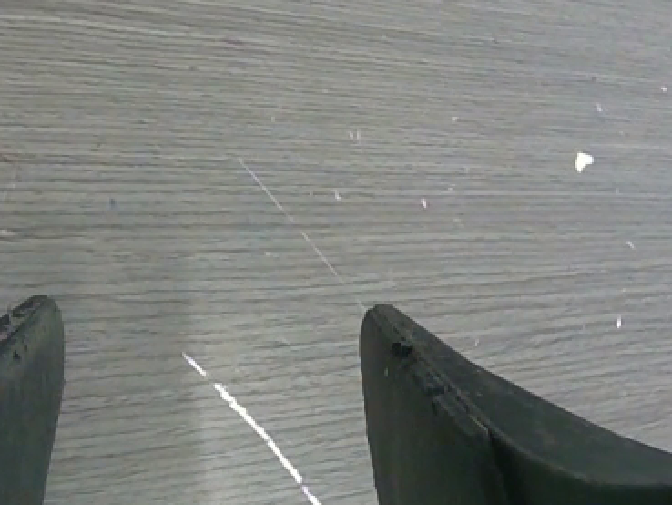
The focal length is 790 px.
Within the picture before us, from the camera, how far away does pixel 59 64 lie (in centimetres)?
21.2

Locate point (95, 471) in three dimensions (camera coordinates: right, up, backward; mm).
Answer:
(-62, -56, -196)

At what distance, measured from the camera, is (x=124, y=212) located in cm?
21.4

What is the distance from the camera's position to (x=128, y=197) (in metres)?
0.22

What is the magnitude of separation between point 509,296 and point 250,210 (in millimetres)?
101

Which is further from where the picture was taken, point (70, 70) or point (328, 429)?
point (328, 429)

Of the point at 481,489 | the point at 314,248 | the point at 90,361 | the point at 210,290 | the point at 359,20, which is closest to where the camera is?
the point at 481,489

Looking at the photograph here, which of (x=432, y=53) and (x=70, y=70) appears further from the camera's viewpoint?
(x=432, y=53)

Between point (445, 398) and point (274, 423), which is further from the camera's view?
point (274, 423)

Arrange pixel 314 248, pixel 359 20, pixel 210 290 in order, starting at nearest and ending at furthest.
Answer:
pixel 210 290
pixel 314 248
pixel 359 20

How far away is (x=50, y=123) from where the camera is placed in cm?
20.7

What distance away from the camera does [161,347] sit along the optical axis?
0.21 meters

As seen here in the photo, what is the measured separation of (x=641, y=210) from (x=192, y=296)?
19.8 cm

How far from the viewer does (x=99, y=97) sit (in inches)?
8.54

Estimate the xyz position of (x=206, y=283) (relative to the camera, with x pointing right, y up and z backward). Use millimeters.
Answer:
(-38, -9, -224)

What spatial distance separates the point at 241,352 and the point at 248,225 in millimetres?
38

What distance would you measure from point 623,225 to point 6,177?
0.23 m

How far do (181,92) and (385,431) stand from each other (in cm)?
13.9

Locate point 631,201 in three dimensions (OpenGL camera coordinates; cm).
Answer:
(11.4, 2.0, -33.0)

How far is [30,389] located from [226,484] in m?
0.11

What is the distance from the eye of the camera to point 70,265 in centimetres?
20.3

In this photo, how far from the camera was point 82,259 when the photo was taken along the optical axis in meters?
0.20

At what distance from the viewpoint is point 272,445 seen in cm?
22.5
